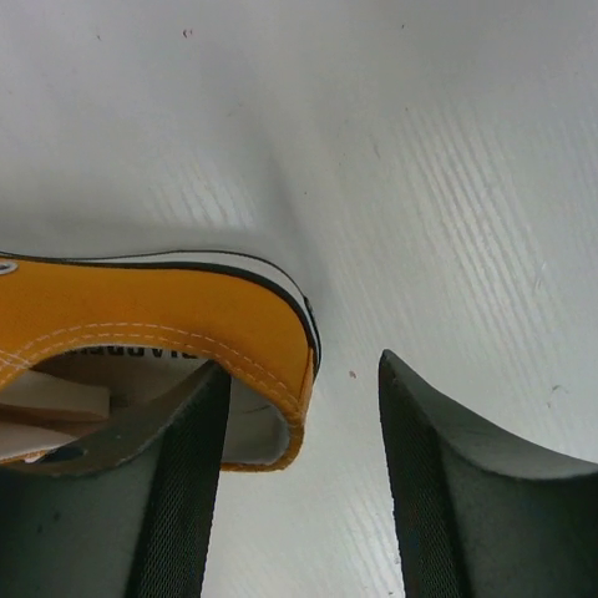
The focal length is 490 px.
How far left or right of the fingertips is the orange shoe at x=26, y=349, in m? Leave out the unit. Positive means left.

+0.07

